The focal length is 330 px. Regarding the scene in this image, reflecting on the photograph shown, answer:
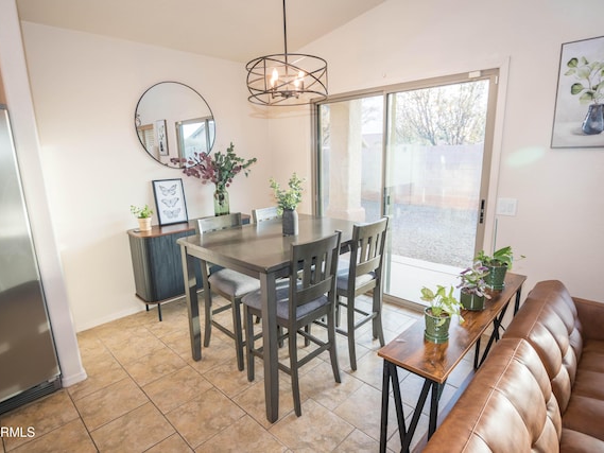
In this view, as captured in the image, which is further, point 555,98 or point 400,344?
point 555,98

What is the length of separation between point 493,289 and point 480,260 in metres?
0.18

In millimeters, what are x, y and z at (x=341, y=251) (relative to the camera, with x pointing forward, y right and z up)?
(2457, 291, -189)

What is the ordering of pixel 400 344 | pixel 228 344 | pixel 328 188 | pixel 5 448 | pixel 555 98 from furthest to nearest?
pixel 328 188
pixel 228 344
pixel 555 98
pixel 5 448
pixel 400 344

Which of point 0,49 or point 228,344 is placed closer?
point 0,49

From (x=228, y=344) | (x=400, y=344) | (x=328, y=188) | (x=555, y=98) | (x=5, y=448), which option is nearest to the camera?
(x=400, y=344)

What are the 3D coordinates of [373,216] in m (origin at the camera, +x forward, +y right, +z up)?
(3.61, 0.77, 0.10)

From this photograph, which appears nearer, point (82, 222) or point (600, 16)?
point (600, 16)

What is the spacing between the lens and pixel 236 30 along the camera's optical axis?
10.5 ft

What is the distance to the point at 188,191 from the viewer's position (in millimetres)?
3677

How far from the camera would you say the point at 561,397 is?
1450mm

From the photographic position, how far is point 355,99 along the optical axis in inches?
136

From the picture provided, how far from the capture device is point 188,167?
359 centimetres

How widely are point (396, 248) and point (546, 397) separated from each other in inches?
87.6

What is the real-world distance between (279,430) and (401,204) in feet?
7.53

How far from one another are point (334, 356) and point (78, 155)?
2723 mm

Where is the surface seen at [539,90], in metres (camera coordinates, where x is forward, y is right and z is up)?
(2.35, 1.67, 0.96)

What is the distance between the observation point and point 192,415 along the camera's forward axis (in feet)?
6.64

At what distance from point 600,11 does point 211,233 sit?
2.97 m

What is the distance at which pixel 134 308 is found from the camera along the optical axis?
3.38 meters

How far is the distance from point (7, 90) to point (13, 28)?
0.36 m

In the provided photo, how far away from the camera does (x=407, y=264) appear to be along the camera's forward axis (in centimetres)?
347

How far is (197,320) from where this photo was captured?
254 centimetres
